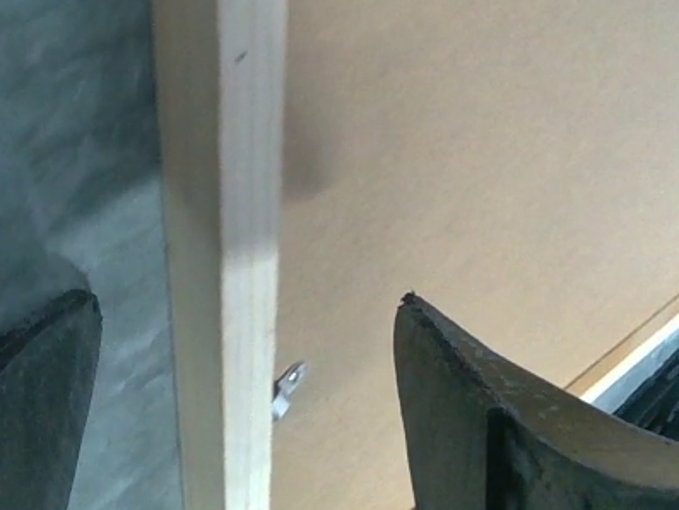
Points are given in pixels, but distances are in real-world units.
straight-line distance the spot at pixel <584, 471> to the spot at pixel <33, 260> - 0.106m
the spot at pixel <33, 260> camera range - 0.135m
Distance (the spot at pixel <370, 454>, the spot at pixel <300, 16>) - 0.161m
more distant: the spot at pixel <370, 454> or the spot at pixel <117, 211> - The spot at pixel <370, 454>
